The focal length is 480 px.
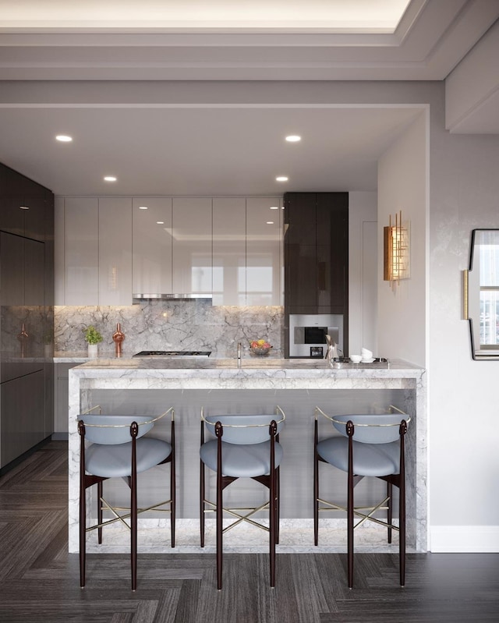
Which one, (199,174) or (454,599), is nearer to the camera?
(454,599)

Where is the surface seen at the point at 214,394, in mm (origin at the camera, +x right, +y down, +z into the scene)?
(-230, 541, 3133)

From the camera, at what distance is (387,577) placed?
2.68 m

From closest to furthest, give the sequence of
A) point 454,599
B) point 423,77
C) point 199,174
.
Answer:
point 454,599
point 423,77
point 199,174

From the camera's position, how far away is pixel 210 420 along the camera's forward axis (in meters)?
2.65

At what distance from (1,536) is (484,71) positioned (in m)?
3.94

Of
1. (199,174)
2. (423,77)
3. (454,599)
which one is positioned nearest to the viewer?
(454,599)

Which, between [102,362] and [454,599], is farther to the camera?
[102,362]

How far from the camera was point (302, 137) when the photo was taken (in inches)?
138

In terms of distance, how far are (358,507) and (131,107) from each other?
283 centimetres

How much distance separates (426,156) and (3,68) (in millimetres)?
2540

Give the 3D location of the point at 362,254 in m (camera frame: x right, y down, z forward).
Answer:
(1.23, -0.62, 5.23)

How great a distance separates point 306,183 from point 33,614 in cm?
406

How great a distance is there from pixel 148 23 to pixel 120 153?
1.33m

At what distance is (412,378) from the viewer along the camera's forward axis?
300cm

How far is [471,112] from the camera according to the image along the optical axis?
2633 mm

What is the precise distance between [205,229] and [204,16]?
110 inches

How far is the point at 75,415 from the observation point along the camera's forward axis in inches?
114

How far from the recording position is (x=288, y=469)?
125 inches

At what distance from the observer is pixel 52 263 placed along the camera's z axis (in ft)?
17.4

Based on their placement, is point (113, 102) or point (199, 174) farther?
point (199, 174)

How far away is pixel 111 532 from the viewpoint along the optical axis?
310 centimetres

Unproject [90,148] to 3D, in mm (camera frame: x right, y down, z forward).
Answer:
(-1240, -1274, 3773)
